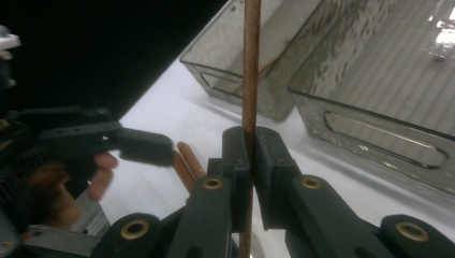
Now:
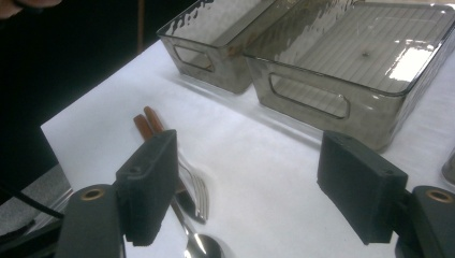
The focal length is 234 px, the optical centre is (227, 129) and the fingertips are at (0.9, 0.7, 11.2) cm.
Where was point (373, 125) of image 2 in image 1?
out of view
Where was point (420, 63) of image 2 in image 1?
out of view
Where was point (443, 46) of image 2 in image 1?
out of view
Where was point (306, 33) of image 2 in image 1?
[355, 39]
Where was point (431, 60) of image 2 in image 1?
out of view
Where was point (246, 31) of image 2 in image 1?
[286, 55]
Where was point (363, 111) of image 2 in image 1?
out of view
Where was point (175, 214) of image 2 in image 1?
out of view
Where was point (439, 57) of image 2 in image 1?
out of view
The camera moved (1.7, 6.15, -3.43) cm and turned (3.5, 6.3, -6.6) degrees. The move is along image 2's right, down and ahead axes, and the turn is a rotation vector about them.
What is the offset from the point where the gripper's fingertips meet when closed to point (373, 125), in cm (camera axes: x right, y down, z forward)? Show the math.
In image 1: out of view, so can't triangulate
Estimated depth ~ 18.6 cm
Right of the camera ~ 11.8 cm
Down from the camera ~ -0.3 cm
From the fingertips = (right, down, depth) - fingertips = (11.8, -0.3, 18.6) - (0.9, 0.7, 11.2) = (10.9, -1.0, 7.4) cm
Is that point where the fingertips would close? no
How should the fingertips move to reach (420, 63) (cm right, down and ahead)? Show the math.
In image 1: out of view, so can't triangulate
Estimated depth ~ 25.8 cm
Right of the camera ~ 21.5 cm
Down from the camera ~ -7.3 cm
From the fingertips = (right, down, depth) - fingertips = (21.5, -7.3, 25.8) - (0.9, 0.7, 11.2) = (20.6, -8.0, 14.6) cm
Is that point where the fingertips would close? no
